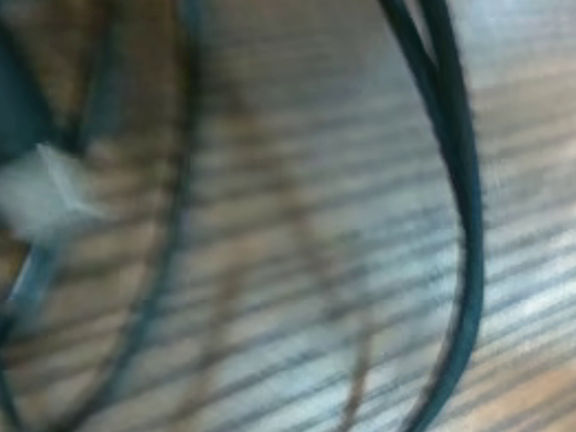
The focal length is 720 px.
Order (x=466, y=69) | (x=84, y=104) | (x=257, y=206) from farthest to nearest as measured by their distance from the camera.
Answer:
(x=466, y=69) → (x=257, y=206) → (x=84, y=104)

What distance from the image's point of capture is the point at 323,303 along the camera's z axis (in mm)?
155

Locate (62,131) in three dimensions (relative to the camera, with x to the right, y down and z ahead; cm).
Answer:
(-3.5, -1.3, 11.5)

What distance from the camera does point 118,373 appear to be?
0.13 metres

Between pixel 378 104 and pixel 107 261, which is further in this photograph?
pixel 378 104

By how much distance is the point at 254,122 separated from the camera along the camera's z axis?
134 millimetres

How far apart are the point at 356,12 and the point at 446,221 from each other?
0.183ft

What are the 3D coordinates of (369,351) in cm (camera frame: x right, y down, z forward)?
(1.9, 3.2, 16.7)

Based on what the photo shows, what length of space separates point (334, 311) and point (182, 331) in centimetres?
3.7

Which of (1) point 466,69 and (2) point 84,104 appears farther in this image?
(1) point 466,69

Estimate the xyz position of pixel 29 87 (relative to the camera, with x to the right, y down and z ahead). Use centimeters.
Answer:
(-3.8, -1.9, 11.1)

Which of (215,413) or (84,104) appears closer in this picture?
(84,104)

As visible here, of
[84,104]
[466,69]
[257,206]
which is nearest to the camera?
[84,104]

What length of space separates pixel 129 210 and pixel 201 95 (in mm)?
23

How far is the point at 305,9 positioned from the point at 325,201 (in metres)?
0.04

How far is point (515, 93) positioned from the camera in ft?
0.56

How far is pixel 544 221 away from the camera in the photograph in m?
0.19

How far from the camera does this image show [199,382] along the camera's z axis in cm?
14.2

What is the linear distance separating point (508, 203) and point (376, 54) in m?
0.06

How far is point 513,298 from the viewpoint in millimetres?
193

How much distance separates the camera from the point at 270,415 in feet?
0.51

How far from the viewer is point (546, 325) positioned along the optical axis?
20.6 cm

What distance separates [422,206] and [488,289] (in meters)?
0.04
